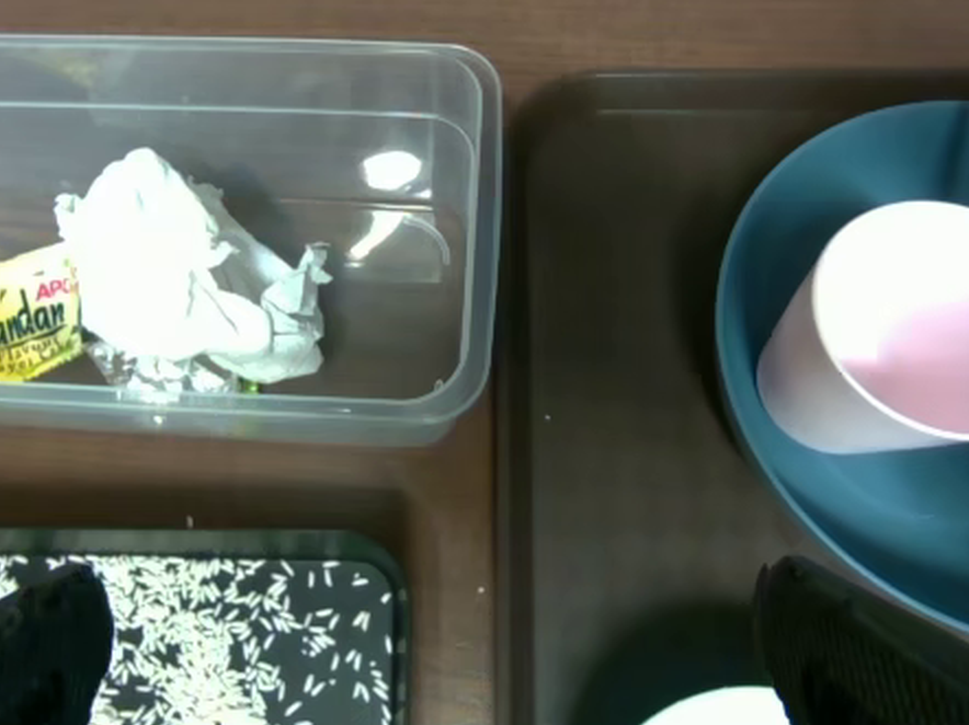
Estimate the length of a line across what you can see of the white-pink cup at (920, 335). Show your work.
Physical size ~ 7.7 cm
Edges: (909, 202), (930, 446)
Size in the image = sqrt((930 - 909)**2 + (446 - 202)**2) = 245 px
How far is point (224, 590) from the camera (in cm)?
28.1
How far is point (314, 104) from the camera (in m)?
0.270
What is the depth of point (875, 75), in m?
0.334
